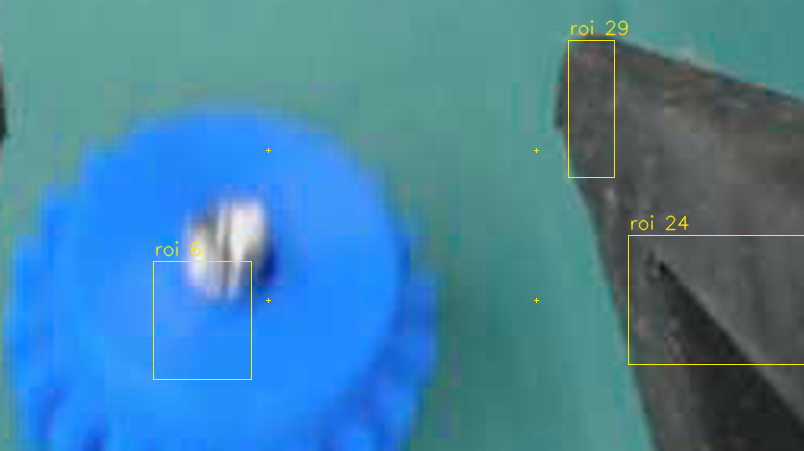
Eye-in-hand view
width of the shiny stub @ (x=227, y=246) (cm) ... 1.3
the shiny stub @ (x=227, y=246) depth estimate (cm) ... 28.9
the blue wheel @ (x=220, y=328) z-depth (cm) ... 28.8
